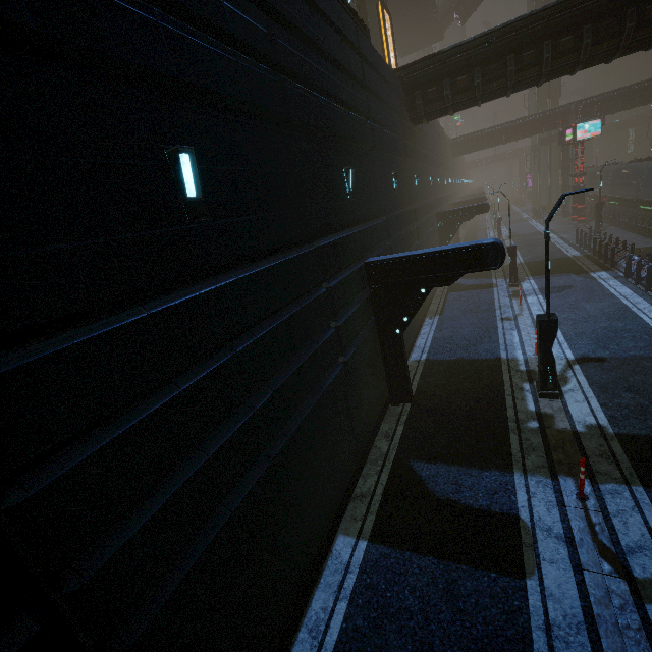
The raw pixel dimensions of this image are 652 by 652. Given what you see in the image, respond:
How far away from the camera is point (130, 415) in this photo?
328 centimetres

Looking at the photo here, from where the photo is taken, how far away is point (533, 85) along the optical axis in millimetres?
15766

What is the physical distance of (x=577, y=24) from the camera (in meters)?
13.1

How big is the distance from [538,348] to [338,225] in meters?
6.71

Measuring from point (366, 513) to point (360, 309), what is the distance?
500 cm

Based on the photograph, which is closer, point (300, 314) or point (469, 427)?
point (300, 314)

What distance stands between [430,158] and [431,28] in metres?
32.5

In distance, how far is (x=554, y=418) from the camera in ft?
28.8

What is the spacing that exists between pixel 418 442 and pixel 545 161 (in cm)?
5360

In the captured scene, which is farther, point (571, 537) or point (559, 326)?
point (559, 326)

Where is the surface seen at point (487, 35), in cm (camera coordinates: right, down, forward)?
(687, -1237, 1387)

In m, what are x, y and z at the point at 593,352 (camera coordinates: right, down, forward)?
(9.28, 0.94, 11.31)

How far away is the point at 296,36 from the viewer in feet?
23.0

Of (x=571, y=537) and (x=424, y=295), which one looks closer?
(x=571, y=537)

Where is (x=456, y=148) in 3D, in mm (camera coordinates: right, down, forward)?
(16502, -22409, 41094)

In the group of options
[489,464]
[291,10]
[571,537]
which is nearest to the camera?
[571,537]

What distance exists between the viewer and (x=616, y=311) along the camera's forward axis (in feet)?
45.4

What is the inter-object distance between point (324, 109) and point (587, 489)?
10150 millimetres

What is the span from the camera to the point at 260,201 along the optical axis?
18.5ft

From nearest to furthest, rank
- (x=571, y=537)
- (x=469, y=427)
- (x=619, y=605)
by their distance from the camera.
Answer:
(x=619, y=605)
(x=571, y=537)
(x=469, y=427)

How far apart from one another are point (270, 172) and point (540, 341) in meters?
8.35

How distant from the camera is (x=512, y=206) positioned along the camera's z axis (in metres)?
69.8

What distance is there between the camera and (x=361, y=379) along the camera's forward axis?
9.36 metres
